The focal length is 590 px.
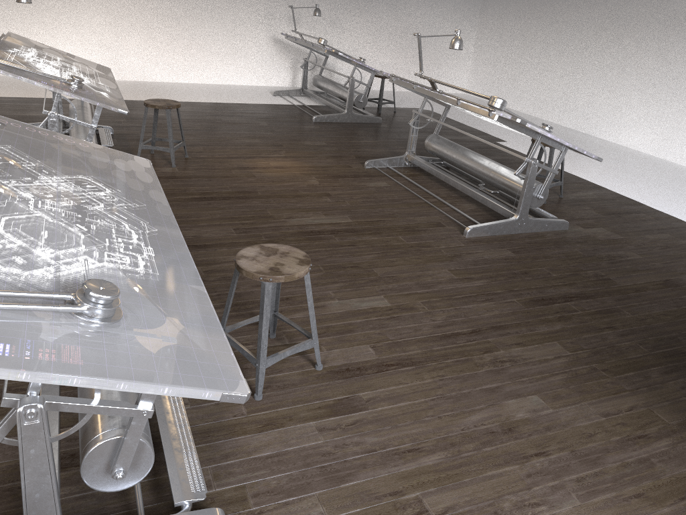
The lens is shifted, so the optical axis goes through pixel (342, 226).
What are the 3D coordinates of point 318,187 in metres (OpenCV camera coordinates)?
(-0.21, -0.33, 5.07)

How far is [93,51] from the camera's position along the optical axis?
28.3 ft

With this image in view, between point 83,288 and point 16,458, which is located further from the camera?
point 16,458

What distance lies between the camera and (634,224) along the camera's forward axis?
501 centimetres

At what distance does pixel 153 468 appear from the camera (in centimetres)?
202

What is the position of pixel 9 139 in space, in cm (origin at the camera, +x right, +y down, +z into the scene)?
(-143, -37, 255)

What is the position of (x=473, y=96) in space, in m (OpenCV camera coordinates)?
(2.44, -2.43, 11.12)

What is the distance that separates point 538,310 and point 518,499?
1502 mm

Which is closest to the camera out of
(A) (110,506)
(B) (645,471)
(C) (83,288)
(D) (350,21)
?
(C) (83,288)

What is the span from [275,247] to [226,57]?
753cm

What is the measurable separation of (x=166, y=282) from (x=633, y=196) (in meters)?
5.26

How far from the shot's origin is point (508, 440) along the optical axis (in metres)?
2.34

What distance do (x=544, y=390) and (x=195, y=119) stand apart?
5.41 m

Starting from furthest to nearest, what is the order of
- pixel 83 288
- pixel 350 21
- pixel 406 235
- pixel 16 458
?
pixel 350 21 → pixel 406 235 → pixel 16 458 → pixel 83 288

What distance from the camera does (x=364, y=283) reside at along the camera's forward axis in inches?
137

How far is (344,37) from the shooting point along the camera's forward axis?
1004 centimetres

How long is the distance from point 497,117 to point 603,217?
66.0 inches

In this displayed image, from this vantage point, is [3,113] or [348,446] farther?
[3,113]

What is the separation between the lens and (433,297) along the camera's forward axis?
3398mm

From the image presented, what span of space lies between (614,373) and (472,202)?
2.45m

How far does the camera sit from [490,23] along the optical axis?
10.6 m

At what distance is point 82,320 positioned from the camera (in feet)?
4.80

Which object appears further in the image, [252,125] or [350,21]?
[350,21]
